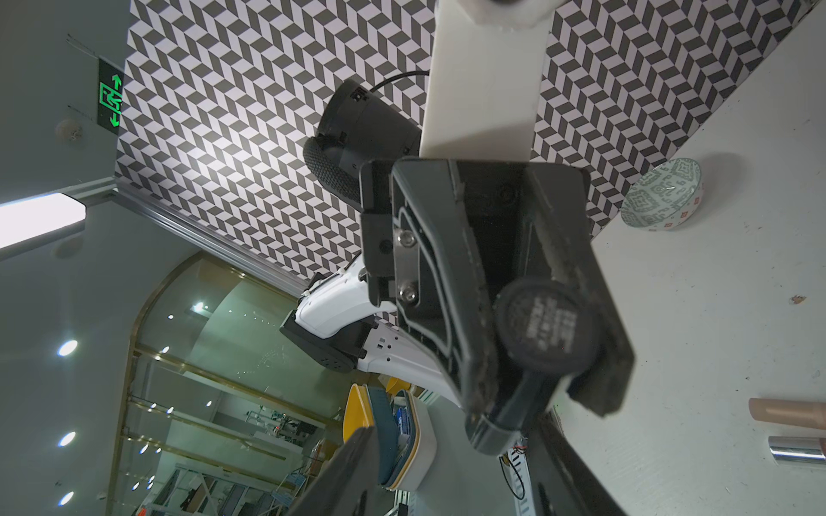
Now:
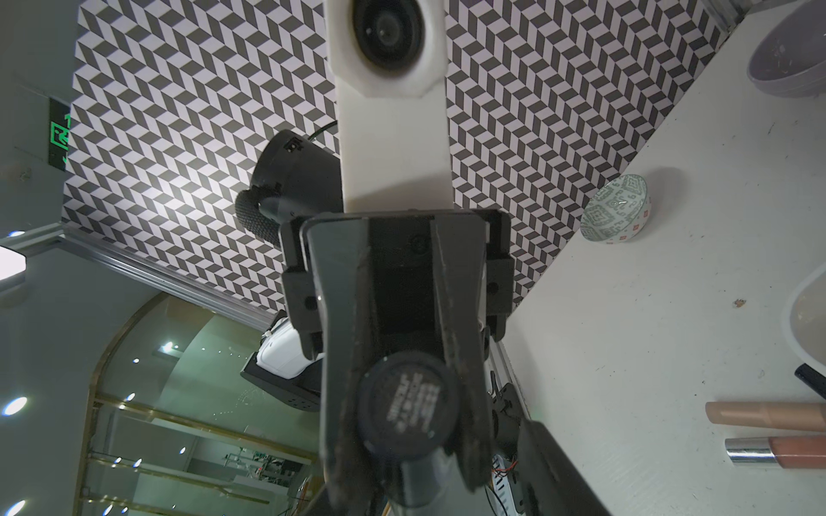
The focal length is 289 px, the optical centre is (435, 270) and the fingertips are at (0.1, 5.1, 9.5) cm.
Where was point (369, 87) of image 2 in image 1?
[482, 11]
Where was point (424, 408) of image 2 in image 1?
[563, 331]
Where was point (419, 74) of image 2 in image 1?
[534, 1]
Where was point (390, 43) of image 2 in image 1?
out of view
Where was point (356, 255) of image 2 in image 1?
[452, 190]
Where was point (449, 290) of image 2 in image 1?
[562, 230]
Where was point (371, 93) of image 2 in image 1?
[482, 19]
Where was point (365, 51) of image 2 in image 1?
out of view
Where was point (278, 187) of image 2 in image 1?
[344, 137]
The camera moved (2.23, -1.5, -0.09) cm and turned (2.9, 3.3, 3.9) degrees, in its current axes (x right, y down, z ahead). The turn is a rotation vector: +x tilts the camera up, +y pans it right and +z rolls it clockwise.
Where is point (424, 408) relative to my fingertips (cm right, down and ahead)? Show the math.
Same point in image 1: (563, 331)
Lens distortion: small
With the camera's turn undone = (563, 331) rotated by (-2.9, -3.3, -3.9) degrees = (549, 337)
Parallax in x = 549 − 424 = 125 px
Pixels from centre = 549 − 435 = 114 px
Depth = (focal length × move right − pixels from centre × move ahead) / parallax = (289 × 2.23 − 114 × (-0.09)) / 125 = (644.47 − (-10.26)) / 125 = 654.73 / 125 = 5.2 cm
Right of the camera ≈ -0.2 cm
Down from the camera ≈ 2.3 cm
From the fingertips = (right, down, depth) − fingertips = (-0.2, 2.3, 5.2) − (0.1, 5.1, 9.5) = (-0.3, -2.8, -4.3) cm
Between the fingers? no
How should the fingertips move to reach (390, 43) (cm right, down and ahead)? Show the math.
Same point in image 1: out of view, so can't triangulate
Estimated depth ≈ 9.2 cm
Right of the camera ≈ -1.5 cm
Down from the camera ≈ -6.8 cm
From the fingertips = (right, down, depth) − fingertips = (-1.5, -6.8, 9.2) − (0.1, 5.1, 9.5) = (-1.6, -11.9, -0.3) cm
Between the fingers? no
